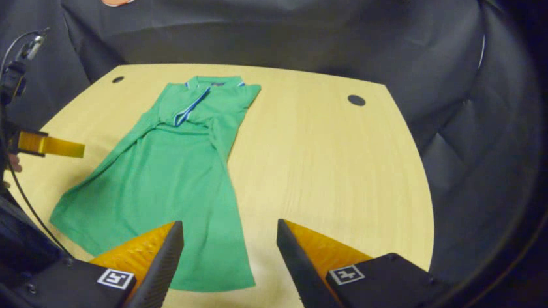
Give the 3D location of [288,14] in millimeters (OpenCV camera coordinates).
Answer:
(73, -461, 494)

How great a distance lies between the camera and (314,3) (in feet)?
1.48

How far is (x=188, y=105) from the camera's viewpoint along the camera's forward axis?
464 mm

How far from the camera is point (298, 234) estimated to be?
12.9cm

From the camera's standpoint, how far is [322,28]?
519 mm

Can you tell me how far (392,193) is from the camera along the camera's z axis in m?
0.35

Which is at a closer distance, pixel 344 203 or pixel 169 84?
pixel 344 203

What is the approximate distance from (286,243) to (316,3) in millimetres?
650

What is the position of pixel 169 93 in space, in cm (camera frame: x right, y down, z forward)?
(-28.7, -19.3, 51.2)

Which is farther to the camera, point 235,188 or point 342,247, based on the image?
point 235,188

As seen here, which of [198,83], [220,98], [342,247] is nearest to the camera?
[342,247]

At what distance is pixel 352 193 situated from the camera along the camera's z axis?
0.35m

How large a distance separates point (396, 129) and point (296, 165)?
313 millimetres

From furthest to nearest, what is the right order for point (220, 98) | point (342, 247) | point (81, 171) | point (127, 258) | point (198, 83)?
point (198, 83)
point (220, 98)
point (81, 171)
point (342, 247)
point (127, 258)

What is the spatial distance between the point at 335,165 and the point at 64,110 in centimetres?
87.0

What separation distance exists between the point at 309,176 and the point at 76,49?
46.92 inches

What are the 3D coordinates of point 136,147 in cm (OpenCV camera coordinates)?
(-27.7, -1.0, 36.1)

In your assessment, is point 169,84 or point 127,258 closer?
point 127,258

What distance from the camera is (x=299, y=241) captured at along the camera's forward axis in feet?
0.39

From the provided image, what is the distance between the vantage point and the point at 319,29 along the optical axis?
52.5cm

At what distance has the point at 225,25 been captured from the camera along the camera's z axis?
0.54m

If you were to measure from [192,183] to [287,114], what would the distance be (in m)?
0.28

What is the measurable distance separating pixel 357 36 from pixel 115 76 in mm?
925
